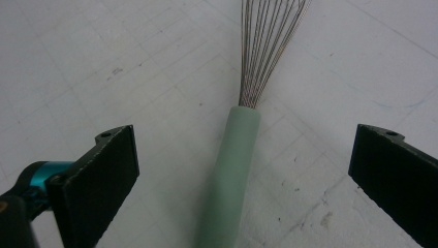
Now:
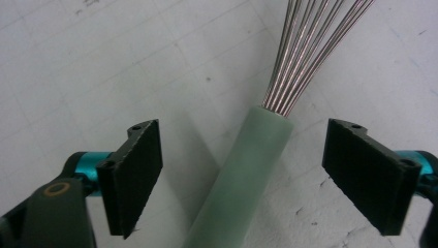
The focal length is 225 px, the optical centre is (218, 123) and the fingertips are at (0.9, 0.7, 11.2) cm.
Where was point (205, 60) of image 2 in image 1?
[196, 93]
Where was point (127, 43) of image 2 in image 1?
[143, 92]
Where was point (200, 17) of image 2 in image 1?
[190, 68]
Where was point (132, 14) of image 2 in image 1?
[145, 74]
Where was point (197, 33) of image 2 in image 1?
[189, 78]
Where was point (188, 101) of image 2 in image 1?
[188, 121]
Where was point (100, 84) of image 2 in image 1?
[126, 120]
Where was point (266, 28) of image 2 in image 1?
[233, 68]
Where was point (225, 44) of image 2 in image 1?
[208, 81]
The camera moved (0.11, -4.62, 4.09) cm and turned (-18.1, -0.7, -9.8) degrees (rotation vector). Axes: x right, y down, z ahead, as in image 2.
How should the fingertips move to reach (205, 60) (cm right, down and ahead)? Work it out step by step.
In image 1: (196, 93)
Lens distortion: small
Corrected for the turn = (196, 93) rotated by (18.1, 0.7, 9.8) degrees = (209, 12)
Disparity in y = 12 − 60 = -48 px
Pixels from centre = 12 − 123 = -111 px
Depth = (focal length × move down − pixels from centre × move ahead) / disparity = (225 × (-4.62) − (-111) × 4.09) / (-48) = (-1039.5 − (-453.99)) / (-48) = -585.51 / (-48) = 12.2 cm
Right of the camera = (x − centre x) × depth / focal length = (205 − 218) × 12.2 / 225 = -0.7 cm
Down from the camera = (y − centre y) × depth / focal length = (60 − 123) × 12.2 / 225 = -3.4 cm
From the fingertips = (right, down, depth) − fingertips = (-0.7, -3.4, 12.2) − (0.9, 0.7, 11.2) = (-1.6, -4.1, 1.0) cm
If I closed now, would that point be between the fingertips? no
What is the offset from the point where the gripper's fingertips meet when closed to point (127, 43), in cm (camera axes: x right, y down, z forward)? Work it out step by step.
In image 1: (143, 92)
Lens distortion: small
Corrected for the turn = (143, 92) rotated by (18.1, 0.7, 9.8) degrees = (151, 0)
Disparity in y = 0 − 43 = -43 px
Pixels from centre = 0 − 123 = -123 px
Depth = (focal length × move down − pixels from centre × move ahead) / disparity = (225 × (-4.62) − (-123) × 4.09) / (-43) = (-1039.5 − (-503.07)) / (-43) = -536.43 / (-43) = 12.5 cm
Right of the camera = (x − centre x) × depth / focal length = (127 − 218) × 12.5 / 225 = -5.1 cm
Down from the camera = (y − centre y) × depth / focal length = (43 − 123) × 12.5 / 225 = -4.4 cm
From the fingertips = (right, down, depth) − fingertips = (-5.1, -4.4, 12.5) − (0.9, 0.7, 11.2) = (-6.0, -5.1, 1.3) cm
If I closed now, would that point be between the fingertips? no
